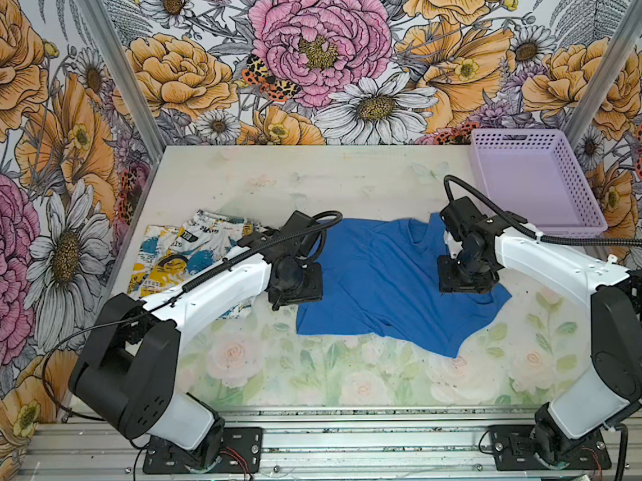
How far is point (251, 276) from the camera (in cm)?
57.9
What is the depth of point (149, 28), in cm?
99.1
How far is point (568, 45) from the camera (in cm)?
103.4
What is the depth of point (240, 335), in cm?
89.3
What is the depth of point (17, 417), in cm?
73.4
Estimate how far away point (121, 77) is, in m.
1.051
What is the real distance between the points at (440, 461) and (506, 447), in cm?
11.9
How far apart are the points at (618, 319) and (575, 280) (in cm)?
7.0
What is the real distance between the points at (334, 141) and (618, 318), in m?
0.912
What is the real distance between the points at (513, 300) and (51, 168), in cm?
98.3
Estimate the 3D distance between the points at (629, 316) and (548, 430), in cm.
31.7
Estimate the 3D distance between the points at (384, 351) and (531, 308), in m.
0.340
